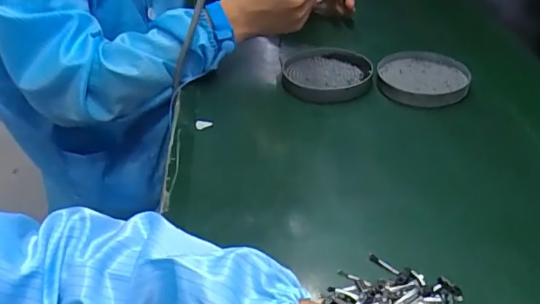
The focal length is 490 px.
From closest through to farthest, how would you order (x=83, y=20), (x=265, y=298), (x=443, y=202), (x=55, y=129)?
(x=265, y=298) < (x=443, y=202) < (x=83, y=20) < (x=55, y=129)

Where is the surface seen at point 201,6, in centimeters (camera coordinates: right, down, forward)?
(-8.6, -18.3, 61.8)

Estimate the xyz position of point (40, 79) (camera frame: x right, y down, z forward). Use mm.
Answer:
(-271, -86, 597)

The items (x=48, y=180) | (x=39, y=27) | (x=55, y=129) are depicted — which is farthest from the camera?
(x=48, y=180)

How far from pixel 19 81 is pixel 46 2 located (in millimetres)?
99

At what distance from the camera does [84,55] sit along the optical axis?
596 millimetres

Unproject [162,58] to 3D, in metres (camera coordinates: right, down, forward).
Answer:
(-0.134, -0.117, 0.618)

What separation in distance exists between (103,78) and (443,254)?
17.31 inches

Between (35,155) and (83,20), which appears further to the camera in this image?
(35,155)

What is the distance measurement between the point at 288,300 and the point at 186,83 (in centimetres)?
44.6

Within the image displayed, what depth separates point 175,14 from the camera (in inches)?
24.69

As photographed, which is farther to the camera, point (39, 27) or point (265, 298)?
point (39, 27)

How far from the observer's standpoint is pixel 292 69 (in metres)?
0.656

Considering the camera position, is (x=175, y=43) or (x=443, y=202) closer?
(x=443, y=202)

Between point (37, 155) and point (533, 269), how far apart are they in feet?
2.353

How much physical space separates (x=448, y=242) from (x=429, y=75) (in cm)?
28.9

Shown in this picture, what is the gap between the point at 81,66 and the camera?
0.601 m

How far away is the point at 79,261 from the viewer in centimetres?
29.1

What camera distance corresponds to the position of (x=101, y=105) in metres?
0.631

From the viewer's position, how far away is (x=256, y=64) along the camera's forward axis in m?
0.672

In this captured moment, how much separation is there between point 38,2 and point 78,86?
4.08 inches

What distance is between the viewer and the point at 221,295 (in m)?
0.254

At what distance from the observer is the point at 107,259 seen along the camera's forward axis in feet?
0.986
